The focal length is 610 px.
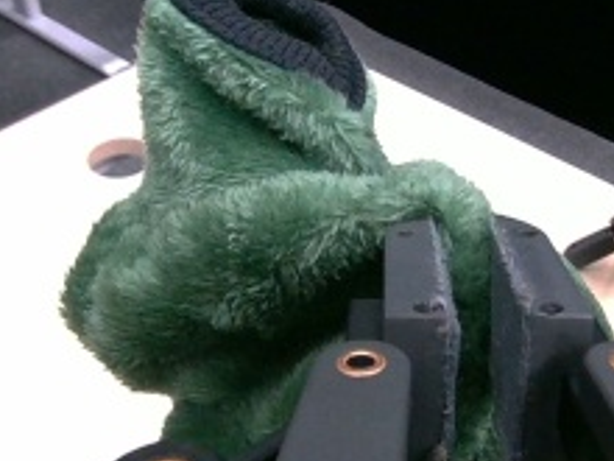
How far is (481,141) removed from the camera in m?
0.545

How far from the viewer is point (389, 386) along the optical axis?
0.066 m

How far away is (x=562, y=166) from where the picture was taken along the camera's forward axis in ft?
1.732

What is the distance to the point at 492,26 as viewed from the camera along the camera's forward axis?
116.6cm

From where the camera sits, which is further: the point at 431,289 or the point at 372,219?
the point at 372,219

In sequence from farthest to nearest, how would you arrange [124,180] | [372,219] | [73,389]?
1. [124,180]
2. [73,389]
3. [372,219]

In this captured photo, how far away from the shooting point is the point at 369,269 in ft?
0.364

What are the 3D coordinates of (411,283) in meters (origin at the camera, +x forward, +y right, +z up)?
(0.083, 0.015, -0.007)

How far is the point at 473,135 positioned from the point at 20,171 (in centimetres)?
36.9

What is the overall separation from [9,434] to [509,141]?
44.1 centimetres

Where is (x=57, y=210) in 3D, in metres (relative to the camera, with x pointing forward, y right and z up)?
(0.452, -0.169, 0.014)

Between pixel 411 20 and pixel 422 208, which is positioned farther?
pixel 411 20

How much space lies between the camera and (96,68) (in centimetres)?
167.8

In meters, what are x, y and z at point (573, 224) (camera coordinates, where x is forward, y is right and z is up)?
(0.478, 0.222, 0.005)

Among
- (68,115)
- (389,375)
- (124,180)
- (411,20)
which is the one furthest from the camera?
(411,20)

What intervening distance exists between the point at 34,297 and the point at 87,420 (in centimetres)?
9.4

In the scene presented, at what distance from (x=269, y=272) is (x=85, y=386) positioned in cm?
28.7

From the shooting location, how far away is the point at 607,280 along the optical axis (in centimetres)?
43.6

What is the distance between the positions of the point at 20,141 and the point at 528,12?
0.927 metres

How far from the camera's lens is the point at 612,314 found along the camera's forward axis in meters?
0.416

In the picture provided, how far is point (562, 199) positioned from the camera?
19.63 inches

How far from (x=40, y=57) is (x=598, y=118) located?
1.417m
